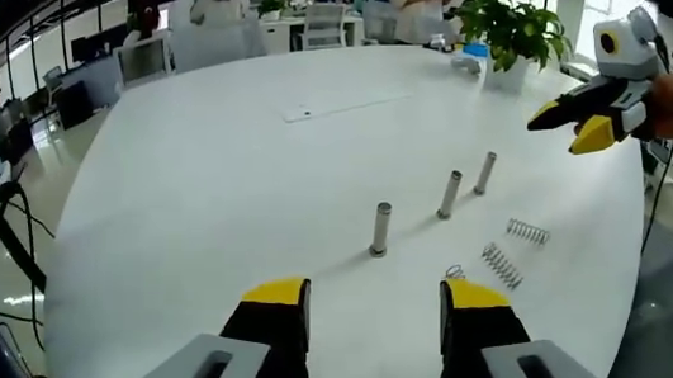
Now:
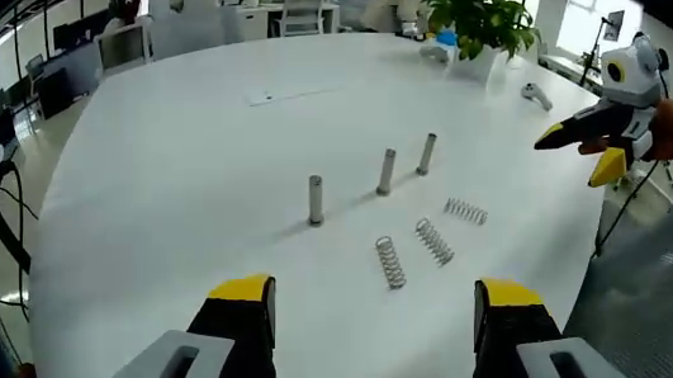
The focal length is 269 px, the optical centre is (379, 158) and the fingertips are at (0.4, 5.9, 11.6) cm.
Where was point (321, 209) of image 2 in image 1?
[385, 238]
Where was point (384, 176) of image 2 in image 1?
[447, 199]
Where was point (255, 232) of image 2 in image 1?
[309, 265]
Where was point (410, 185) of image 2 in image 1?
[468, 207]
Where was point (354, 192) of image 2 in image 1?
[413, 216]
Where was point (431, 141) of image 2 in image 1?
[491, 160]
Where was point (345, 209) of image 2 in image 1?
[406, 236]
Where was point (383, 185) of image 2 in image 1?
[445, 209]
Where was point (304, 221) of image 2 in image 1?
[366, 251]
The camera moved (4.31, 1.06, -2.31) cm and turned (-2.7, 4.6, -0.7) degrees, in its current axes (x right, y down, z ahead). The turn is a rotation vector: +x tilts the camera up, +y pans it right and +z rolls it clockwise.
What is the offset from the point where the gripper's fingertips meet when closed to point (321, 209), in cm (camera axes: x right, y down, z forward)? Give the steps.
Same point in image 1: (385, 238)
Lens distortion: small
Corrected for the turn = (385, 238) rotated by (2.7, -4.6, 0.7) degrees = (363, 224)
Shift in x = 363 − 321 = 42 px
Pixels from centre = 363 − 379 = -16 px
Depth = (focal length × move right − pixels from centre × move ahead) ÷ shift = (269 × 4.31 − (-16) × (-2.31)) ÷ 42 = (1159.39 − 36.96) ÷ 42 = 1122.43 ÷ 42 = 26.7 cm
Right of the camera ≈ -6.0 cm
Down from the camera ≈ 5.2 cm
From the fingertips = (right, down, depth) − fingertips = (-6.0, 5.2, 26.7) − (0.4, 5.9, 11.6) = (-6.4, -0.7, 15.1) cm
Between the fingers? no
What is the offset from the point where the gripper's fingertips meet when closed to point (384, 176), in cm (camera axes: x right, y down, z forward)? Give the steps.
Same point in image 1: (447, 199)
Lens distortion: small
Corrected for the turn = (447, 199) rotated by (2.7, -4.6, 0.7) degrees = (424, 186)
Shift in x = 424 − 384 = 40 px
Pixels from centre = 424 − 379 = 45 px
Depth = (focal length × move right − pixels from centre × move ahead) ÷ shift = (269 × 4.31 − 45 × (-2.31)) ÷ 40 = (1159.39 − (-103.95)) ÷ 40 = 1263.34 ÷ 40 = 31.6 cm
Right of the camera = (x − centre x) × depth ÷ focal length = (384 − 379) × 31.6 ÷ 269 = 0.6 cm
Down from the camera = (y − centre y) × depth ÷ focal length = (176 − 158) × 31.6 ÷ 269 = 2.1 cm
From the fingertips = (right, down, depth) − fingertips = (0.6, 2.1, 31.6) − (0.4, 5.9, 11.6) = (0.2, -3.8, 20.0) cm
Between the fingers? no
